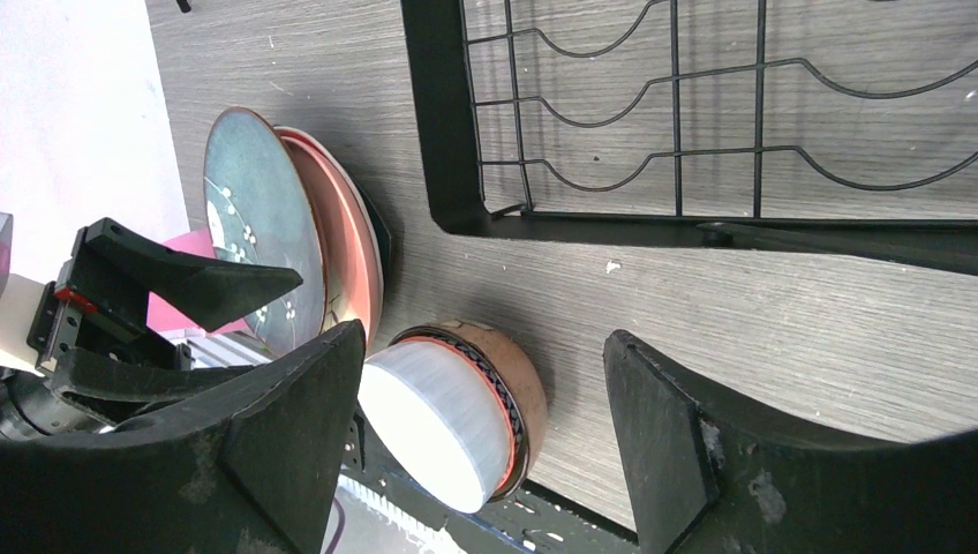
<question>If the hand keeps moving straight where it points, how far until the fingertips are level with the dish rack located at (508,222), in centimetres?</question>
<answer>13.3 centimetres.</answer>
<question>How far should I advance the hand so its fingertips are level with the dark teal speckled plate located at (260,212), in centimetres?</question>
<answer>23.6 centimetres.</answer>
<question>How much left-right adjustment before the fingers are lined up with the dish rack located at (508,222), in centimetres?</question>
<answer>1.2 centimetres right.</answer>
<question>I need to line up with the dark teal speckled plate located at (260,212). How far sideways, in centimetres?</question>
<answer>19.9 centimetres left.</answer>
